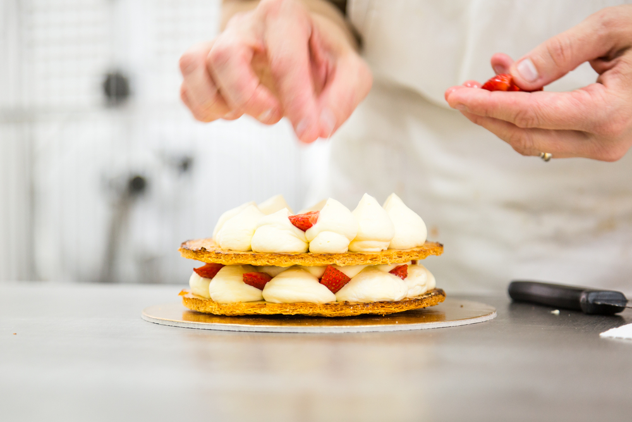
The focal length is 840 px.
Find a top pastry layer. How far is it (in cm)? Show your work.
Position in the image: (304, 259)
Edges: (181, 254), (439, 254)
Span in pixels = 439 - 181 = 258 px
Physical span ≈ 15.1 cm
Depth = focal length · physical span / span in pixels = 840 · 15.1 / 258 = 49.2 cm
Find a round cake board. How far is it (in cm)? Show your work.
Position in the image: (327, 325)
Edges: (147, 320), (493, 317)
Span in pixels = √((493 - 147)² + (320 - 317)²) = 346 px
Physical span ≈ 20.2 cm
Depth = focal length · physical span / span in pixels = 840 · 20.2 / 346 = 49.0 cm
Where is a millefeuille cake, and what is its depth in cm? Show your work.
Position in the image: (314, 260)
Edges: (183, 256), (441, 252)
Span in pixels = √((441 - 183)² + (256 - 252)²) = 258 px
Physical span ≈ 15.5 cm
Depth = focal length · physical span / span in pixels = 840 · 15.5 / 258 = 50.5 cm
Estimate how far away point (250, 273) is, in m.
0.504
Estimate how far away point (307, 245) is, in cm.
50.3
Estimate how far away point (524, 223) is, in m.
0.686
